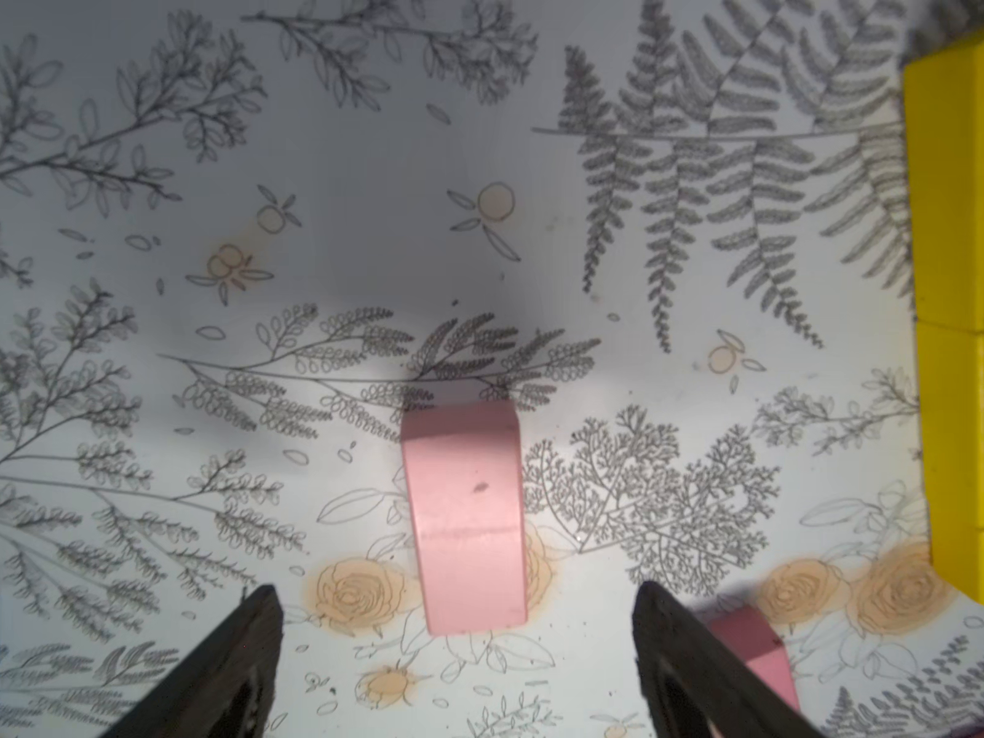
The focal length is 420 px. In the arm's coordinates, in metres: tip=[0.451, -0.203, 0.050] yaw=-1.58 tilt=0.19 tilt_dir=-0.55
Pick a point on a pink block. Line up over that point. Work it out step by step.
Pink block: pixel (460, 444)
Where the gripper would land: (446, 554)
Gap right in the picture: about 0.003 m
Gap up in the picture: about 0.030 m
Picture right, in the arm's axes = (cos(yaw), sin(yaw)) = (cos(-1.58), sin(-1.58)) = (-0.009, -1.000)
Picture up, in the arm's axes = (-sin(yaw), cos(yaw)) = (1.000, -0.009)
Move = gap right * picture right + gap up * picture up = 0.003 * (-0.009, -1.000) + 0.030 * (1.000, -0.009) = (0.030, -0.003) m
Goal = tip + move = (0.451, -0.203) + (0.030, -0.003) = (0.481, -0.206) m
Length of the move = sqrt(0.030^2 + (-0.003)^2) = 0.030 m
Already lined up (within 0.02 m)? 0.030 >= 0.02, so no
